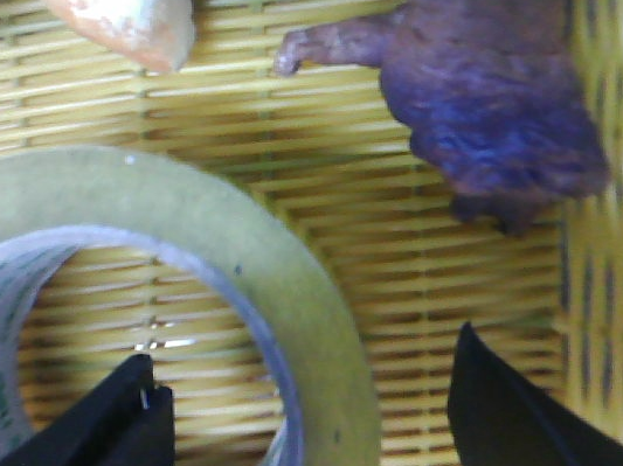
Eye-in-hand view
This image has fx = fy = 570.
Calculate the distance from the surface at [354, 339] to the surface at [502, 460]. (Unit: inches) 1.2 in
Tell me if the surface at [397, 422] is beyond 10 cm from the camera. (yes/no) yes
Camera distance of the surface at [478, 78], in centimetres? 11.7 cm
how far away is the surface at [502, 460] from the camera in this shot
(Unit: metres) 0.092 m
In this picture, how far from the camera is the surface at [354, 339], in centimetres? 10.8 cm
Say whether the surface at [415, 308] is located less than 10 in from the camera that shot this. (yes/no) yes
